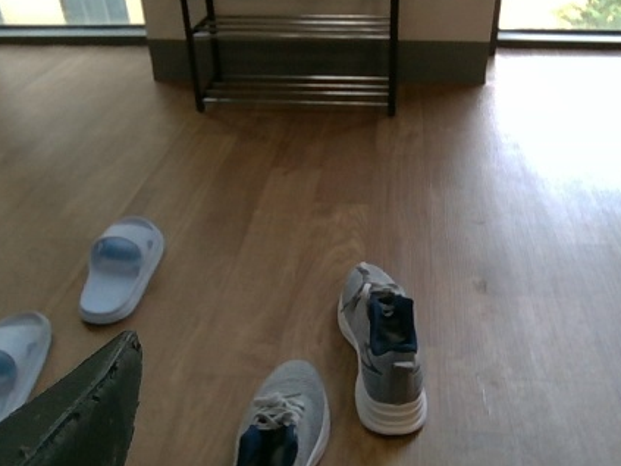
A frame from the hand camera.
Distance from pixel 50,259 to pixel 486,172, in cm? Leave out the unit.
83.3
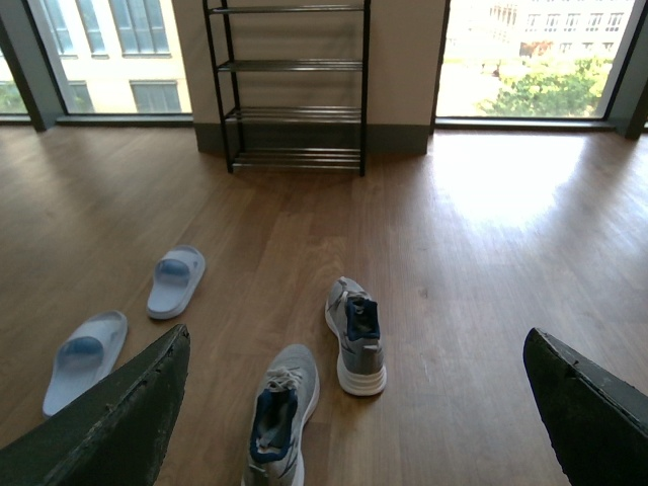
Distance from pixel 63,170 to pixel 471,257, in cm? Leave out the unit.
146.6
